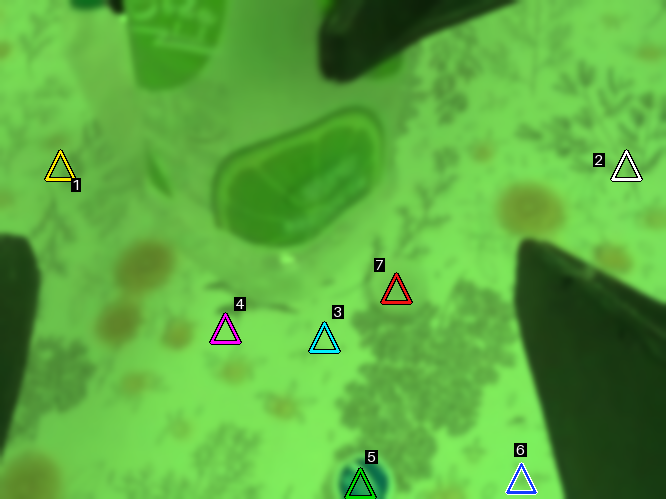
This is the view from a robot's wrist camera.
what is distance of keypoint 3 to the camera roughly 47.7 centimeters
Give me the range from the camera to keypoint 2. roughly 51.7 centimeters
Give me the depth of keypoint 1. roughly 57.5 centimeters
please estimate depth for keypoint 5 roughly 41.5 centimeters
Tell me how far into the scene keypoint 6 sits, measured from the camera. roughly 42.2 centimeters
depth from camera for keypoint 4 roughly 48.7 centimeters
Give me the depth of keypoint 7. roughly 47.5 centimeters
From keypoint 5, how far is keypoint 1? roughly 31.2 centimeters
